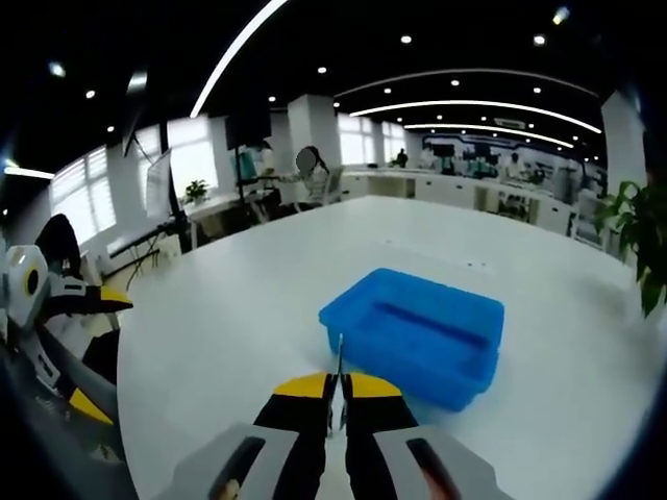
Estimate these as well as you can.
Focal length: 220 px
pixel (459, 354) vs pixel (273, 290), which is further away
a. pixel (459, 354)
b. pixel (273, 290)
b. pixel (273, 290)
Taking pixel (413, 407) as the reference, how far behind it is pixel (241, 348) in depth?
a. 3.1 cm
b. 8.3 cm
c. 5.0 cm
b. 8.3 cm
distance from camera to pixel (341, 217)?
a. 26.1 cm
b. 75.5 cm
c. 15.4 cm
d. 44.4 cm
b. 75.5 cm
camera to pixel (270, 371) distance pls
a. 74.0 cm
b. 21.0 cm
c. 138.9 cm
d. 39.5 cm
b. 21.0 cm
